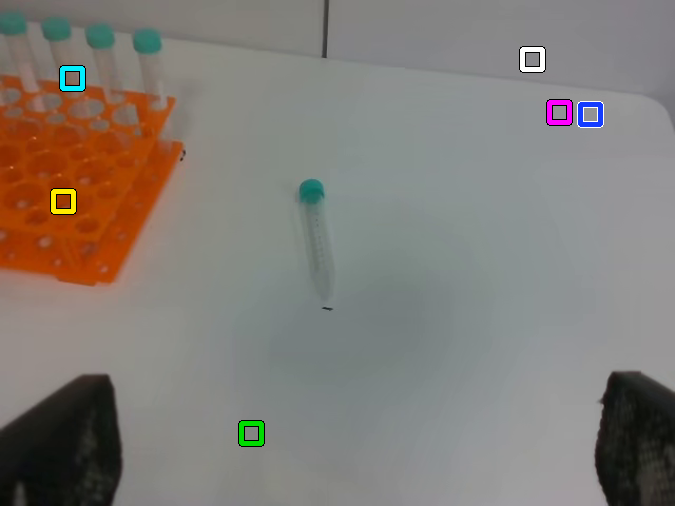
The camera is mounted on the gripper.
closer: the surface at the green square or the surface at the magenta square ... surface at the green square
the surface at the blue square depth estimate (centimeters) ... 66.5
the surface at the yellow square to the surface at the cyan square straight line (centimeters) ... 11.2
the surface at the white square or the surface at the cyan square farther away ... surface at the white square
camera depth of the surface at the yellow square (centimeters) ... 47.4
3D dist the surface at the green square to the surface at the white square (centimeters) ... 50.3
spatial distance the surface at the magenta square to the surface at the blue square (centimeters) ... 3.1
